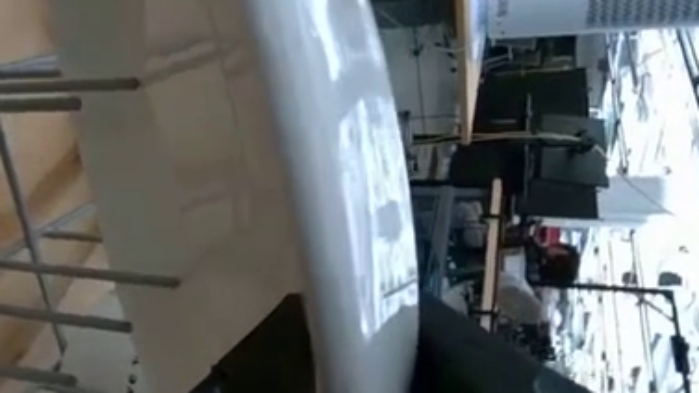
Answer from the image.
(1) is pixel (184, 88) behind pixel (462, 17) depth-wise
Solution: no
(2) How much distance separates the camera from pixel (266, 386)? No need to be exact.
Solution: ~71 millimetres
(3) What depth does the camera see pixel (321, 47) at? No need to be exact.
Solution: ~76 millimetres
(4) Tell me which of pixel (462, 293) and pixel (0, 221) sits nearer to the lens.
Solution: pixel (0, 221)
(5) Measure pixel (184, 88) to pixel (462, 17), straight line. No need to be exact.
Solution: ~2019 millimetres
(6) Check whether the distance from the camera to pixel (32, 191) is below 200 millimetres.
Solution: no
(7) Estimate the real-world distance between pixel (321, 47) and pixel (32, 191). No need to be exact.
Solution: ~300 millimetres
(8) Could you tell me how far apart pixel (462, 293) and pixel (0, 221) really are? No need to be exact.
Solution: ~3762 millimetres
